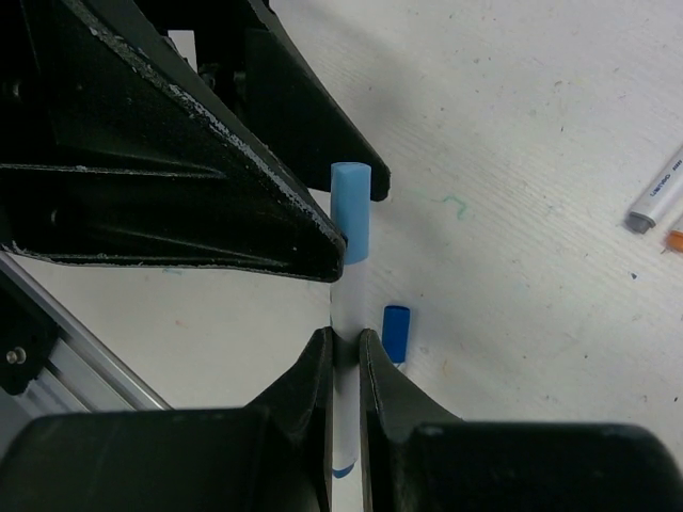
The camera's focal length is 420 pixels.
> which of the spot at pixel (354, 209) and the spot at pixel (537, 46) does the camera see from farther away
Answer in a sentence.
The spot at pixel (537, 46) is the farther one.
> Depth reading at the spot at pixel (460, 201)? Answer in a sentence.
I'd estimate 23.6 cm.
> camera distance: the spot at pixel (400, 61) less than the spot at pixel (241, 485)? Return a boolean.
False
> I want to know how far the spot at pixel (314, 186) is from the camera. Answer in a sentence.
The depth is 16.3 cm.
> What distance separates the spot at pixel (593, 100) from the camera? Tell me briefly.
21.4 cm from the camera.
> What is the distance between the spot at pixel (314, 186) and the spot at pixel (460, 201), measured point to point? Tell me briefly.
roughly 10.5 cm
